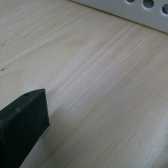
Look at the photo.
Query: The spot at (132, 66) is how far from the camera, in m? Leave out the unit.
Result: 0.112
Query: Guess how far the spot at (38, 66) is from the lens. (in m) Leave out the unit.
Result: 0.124
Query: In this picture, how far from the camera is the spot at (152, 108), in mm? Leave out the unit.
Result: 96
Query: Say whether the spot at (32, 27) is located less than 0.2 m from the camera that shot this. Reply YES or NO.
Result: YES.
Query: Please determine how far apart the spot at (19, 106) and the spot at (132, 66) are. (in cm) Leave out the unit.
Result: 8.1
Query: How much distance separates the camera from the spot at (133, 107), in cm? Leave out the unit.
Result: 9.8
